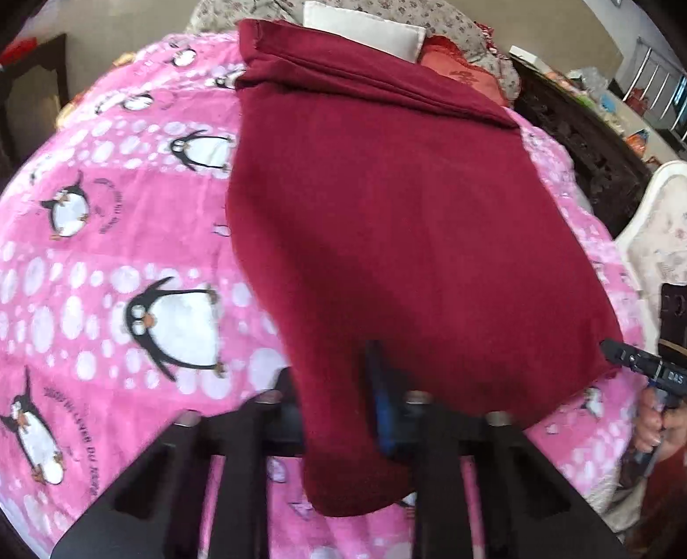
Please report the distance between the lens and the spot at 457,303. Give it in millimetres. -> 157
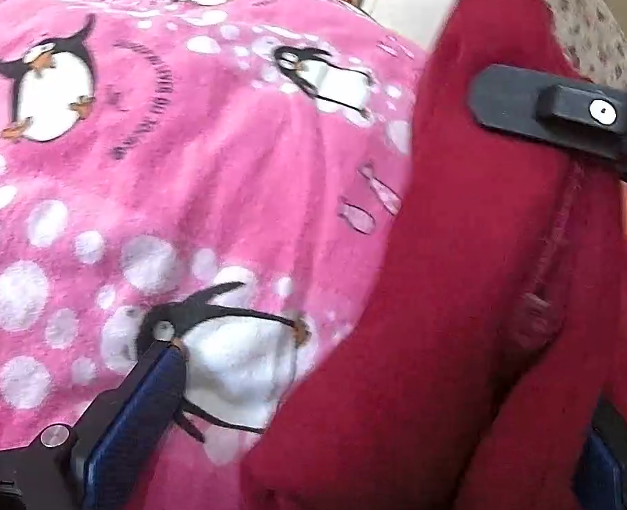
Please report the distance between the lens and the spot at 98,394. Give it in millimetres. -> 97
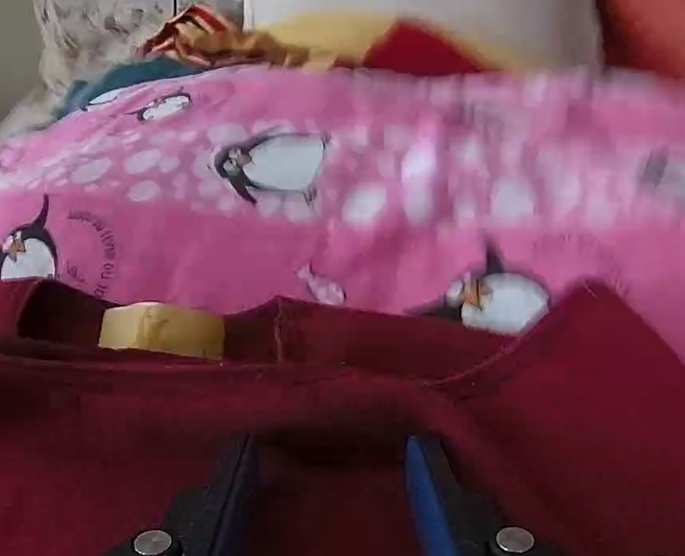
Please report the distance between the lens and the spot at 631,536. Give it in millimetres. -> 87
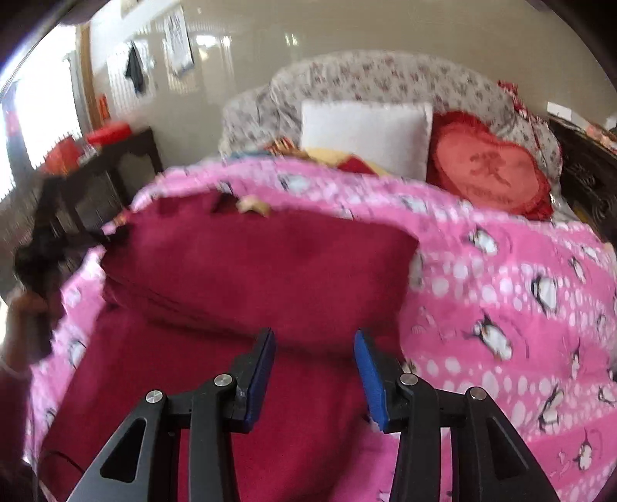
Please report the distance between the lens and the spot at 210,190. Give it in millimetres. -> 312
